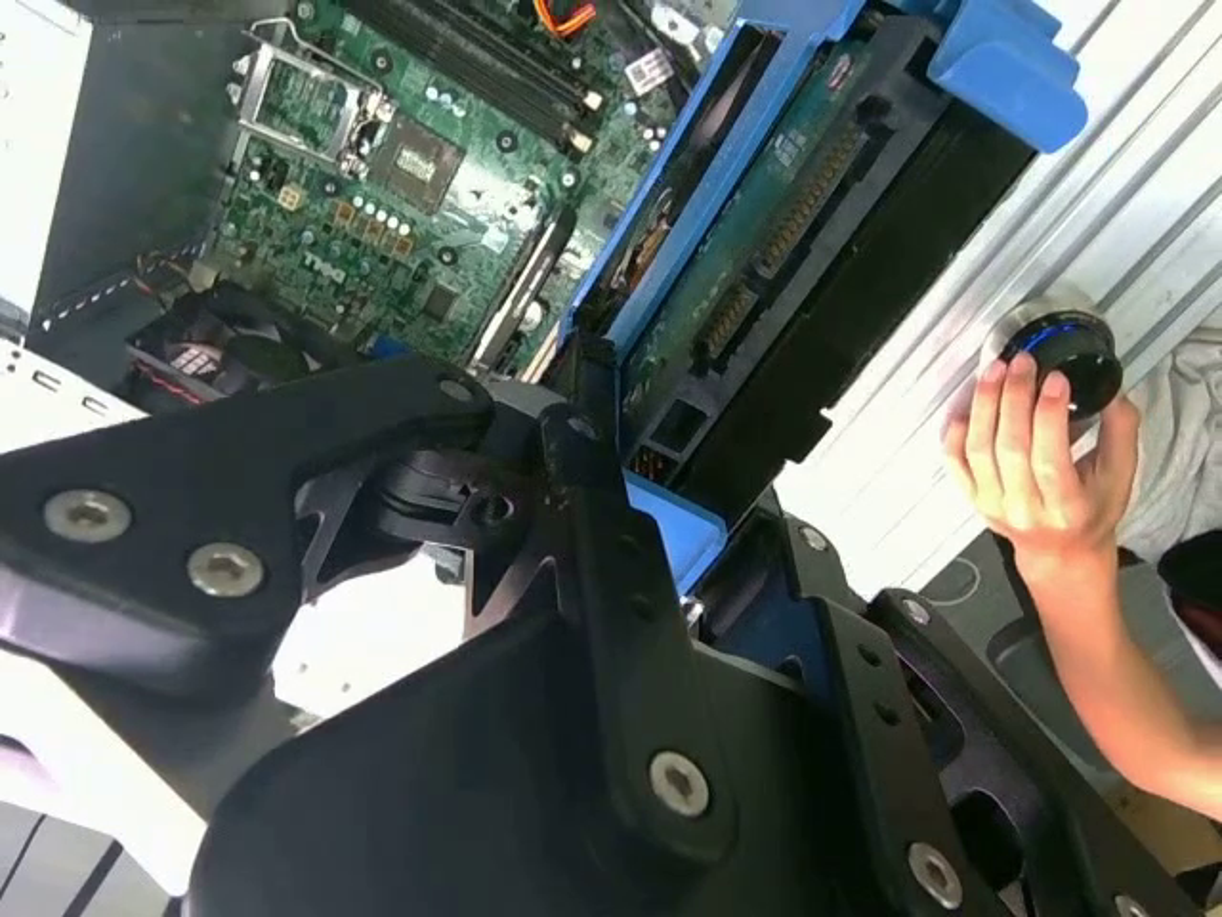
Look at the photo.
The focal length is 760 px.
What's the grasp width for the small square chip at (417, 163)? 4.2 cm
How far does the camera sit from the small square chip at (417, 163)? 41.7 cm
